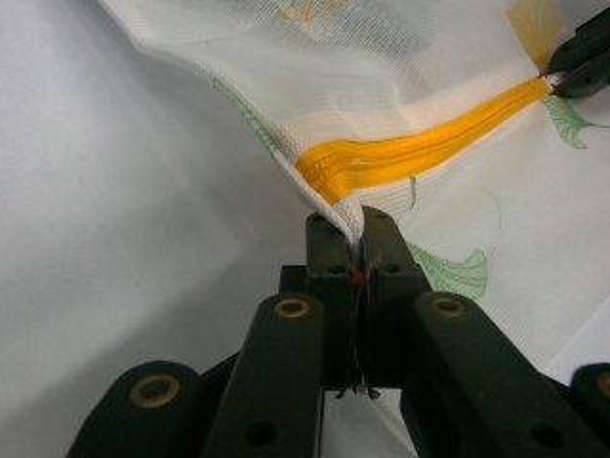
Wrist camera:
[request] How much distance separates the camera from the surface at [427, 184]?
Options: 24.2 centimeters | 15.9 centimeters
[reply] 15.9 centimeters
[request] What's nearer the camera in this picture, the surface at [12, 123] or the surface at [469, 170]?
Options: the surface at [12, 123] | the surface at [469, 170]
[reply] the surface at [12, 123]
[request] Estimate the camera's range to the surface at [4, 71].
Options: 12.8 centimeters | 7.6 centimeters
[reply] 12.8 centimeters
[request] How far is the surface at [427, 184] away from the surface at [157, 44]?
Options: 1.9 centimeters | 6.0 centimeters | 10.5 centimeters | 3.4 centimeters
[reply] 10.5 centimeters
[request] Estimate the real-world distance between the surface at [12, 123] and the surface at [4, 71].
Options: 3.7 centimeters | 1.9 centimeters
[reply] 1.9 centimeters
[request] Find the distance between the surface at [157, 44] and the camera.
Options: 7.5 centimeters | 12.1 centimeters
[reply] 12.1 centimeters
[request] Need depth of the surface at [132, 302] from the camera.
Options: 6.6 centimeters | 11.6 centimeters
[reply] 11.6 centimeters
